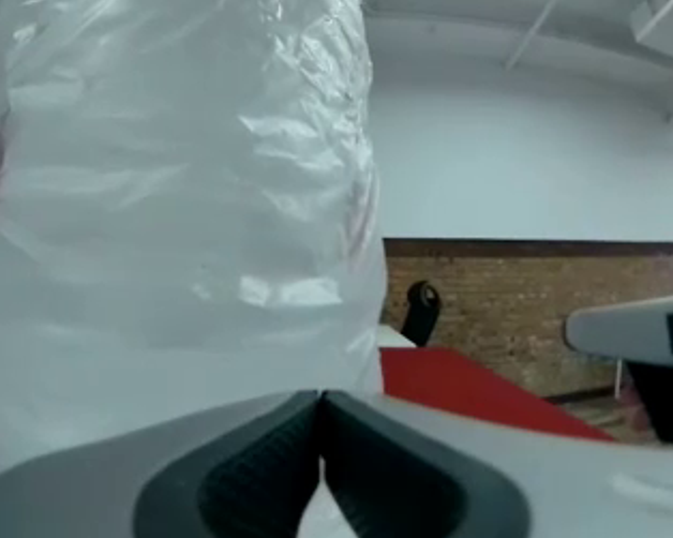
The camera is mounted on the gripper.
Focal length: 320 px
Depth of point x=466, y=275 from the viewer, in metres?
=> 2.227 m from the camera.
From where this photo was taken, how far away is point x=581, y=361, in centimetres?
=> It's 219.8 cm away.
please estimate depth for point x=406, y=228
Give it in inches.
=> Estimated at 84.6 in.
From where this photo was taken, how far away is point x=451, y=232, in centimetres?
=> About 214.7 cm from the camera.
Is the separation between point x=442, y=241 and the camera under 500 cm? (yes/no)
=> yes
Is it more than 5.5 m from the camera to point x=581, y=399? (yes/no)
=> no
